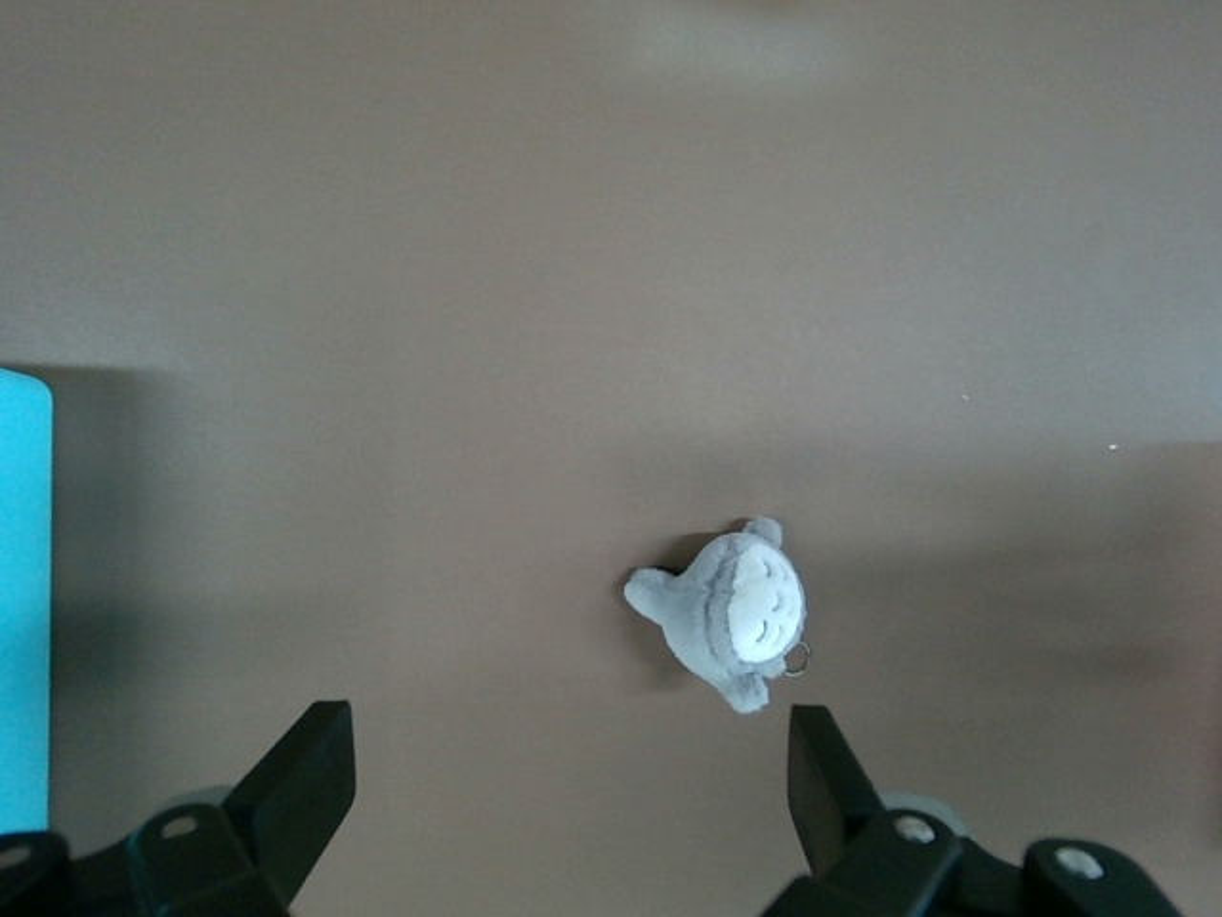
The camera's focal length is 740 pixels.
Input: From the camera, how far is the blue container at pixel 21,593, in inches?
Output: Roughly 13.6in from the viewpoint.
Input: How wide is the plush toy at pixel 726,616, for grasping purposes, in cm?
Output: The plush toy at pixel 726,616: about 8.4cm.
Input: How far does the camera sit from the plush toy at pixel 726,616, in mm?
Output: It's roughly 408mm from the lens.
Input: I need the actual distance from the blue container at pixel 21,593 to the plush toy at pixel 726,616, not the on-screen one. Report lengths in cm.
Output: About 34.7cm.
